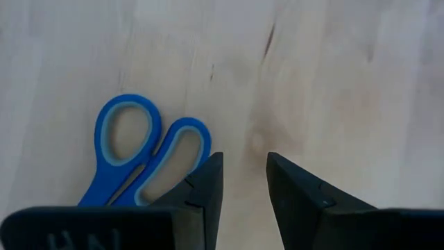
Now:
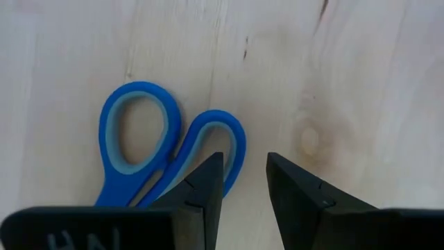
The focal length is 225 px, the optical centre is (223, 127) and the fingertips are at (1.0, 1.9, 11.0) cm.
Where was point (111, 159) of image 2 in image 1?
[104, 154]
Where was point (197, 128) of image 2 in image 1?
[174, 131]
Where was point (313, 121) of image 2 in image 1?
[260, 128]
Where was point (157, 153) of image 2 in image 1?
[142, 149]
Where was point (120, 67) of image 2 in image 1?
[114, 82]
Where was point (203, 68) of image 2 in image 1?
[179, 86]
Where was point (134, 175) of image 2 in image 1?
[122, 167]
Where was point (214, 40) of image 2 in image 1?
[189, 65]
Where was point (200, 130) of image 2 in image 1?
[176, 132]
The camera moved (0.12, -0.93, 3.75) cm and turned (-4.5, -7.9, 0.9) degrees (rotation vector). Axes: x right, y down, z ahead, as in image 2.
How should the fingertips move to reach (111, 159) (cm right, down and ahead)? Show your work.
Match in image 1: (104, 154)
Lens distortion: small
Without the rotation = (104, 154) rotated by (4.5, 7.9, -0.9) degrees = (142, 137)
Parallax in x = 142 - 111 = 31 px
Pixels from centre = 142 - 223 = -81 px
Depth = (focal length × move right - pixels from centre × move ahead) / parallax = (225 × 0.12 - (-81) × 3.75) / 31 = (27 - (-303.75)) / 31 = 330.75 / 31 = 10.7 cm
Right of the camera = (x - centre x) × depth / focal length = (111 - 223) × 10.7 / 225 = -5.3 cm
Down from the camera = (y - centre y) × depth / focal length = (159 - 127) × 10.7 / 225 = 1.5 cm
From the fingertips = (right, down, depth) - fingertips = (-5.3, 1.5, 10.7) - (1.0, 1.9, 11.0) = (-6.3, -0.4, -0.3) cm
If I closed now, would that point be between the fingertips? no
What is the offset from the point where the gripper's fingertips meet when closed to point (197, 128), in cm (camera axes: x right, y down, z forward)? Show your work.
Match in image 1: (174, 131)
Lens distortion: small
Without the rotation = (174, 131) rotated by (4.5, 7.9, -0.9) degrees = (206, 114)
Parallax in y = 114 - 128 = -14 px
Pixels from centre = 114 - 127 = -13 px
Depth = (focal length × move down - pixels from centre × move ahead) / parallax = (225 × (-0.93) - (-13) × 3.75) / (-14) = (-209.25 - (-48.75)) / (-14) = -160.5 / (-14) = 11.5 cm
Right of the camera = (x - centre x) × depth / focal length = (197 - 223) × 11.5 / 225 = -1.3 cm
Down from the camera = (y - centre y) × depth / focal length = (128 - 127) × 11.5 / 225 = 0.1 cm
From the fingertips = (right, down, depth) - fingertips = (-1.3, 0.1, 11.5) - (1.0, 1.9, 11.0) = (-2.3, -1.8, 0.5) cm
If I closed now, would that point be between the fingertips? maybe
